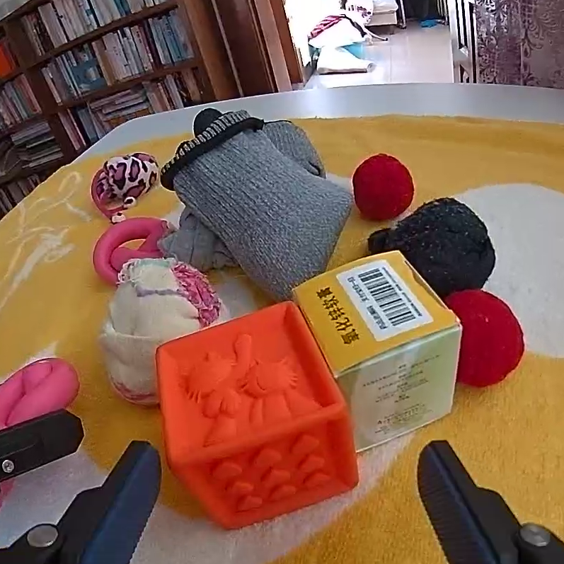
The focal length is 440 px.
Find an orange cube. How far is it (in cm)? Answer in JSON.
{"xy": [255, 410], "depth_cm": 12.5}
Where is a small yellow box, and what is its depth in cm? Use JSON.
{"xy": [388, 340], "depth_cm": 12.8}
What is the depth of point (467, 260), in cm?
17.2
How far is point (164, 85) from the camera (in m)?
1.443
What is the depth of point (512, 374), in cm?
16.8
